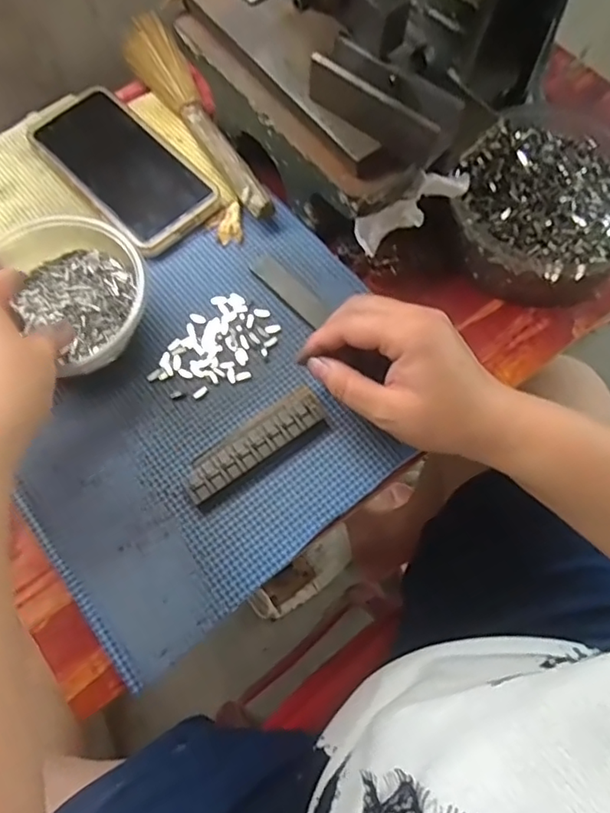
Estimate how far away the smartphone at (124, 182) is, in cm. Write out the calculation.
Edges: (57, 102), (190, 232)
True size parallel to the image plane ≈ 14.2 cm
Size in pixels = √((190 - 57)² + (232 - 102)²) = 186 px
Focal length ≈ 570 px
Depth = focal length · true size / size in pixels = 570 · 14.2 / 186 = 43.5 cm
